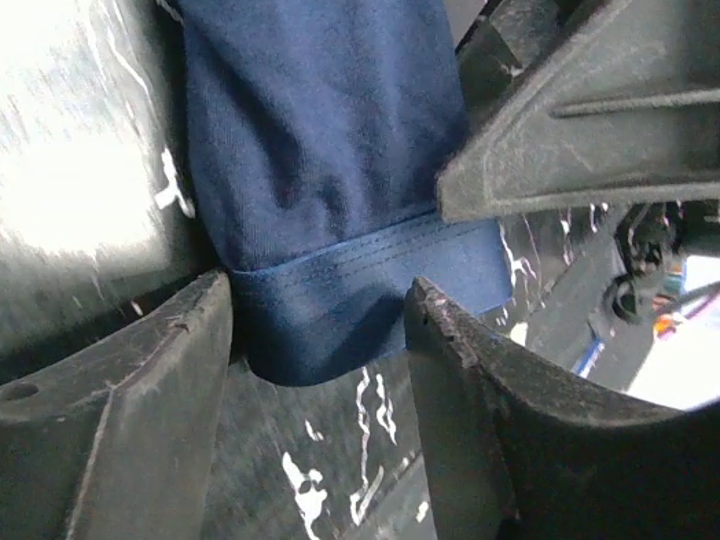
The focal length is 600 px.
The remaining forward travel before the fingers are even with the blue cloth @ (329, 121) is twenty-seven millimetres.
To line the gripper up with the blue cloth @ (329, 121), it needs to move four millimetres to the right.
